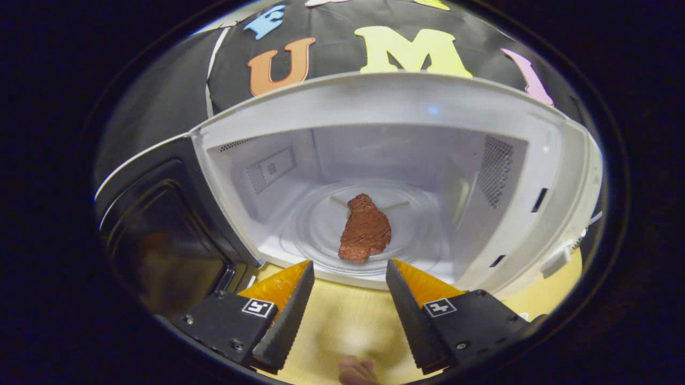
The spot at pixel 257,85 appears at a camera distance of 461 mm.
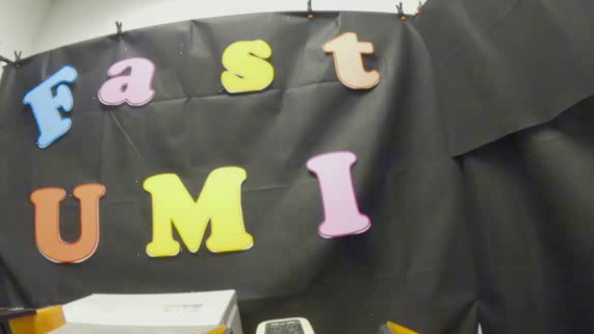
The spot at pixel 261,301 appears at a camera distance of 945 mm.
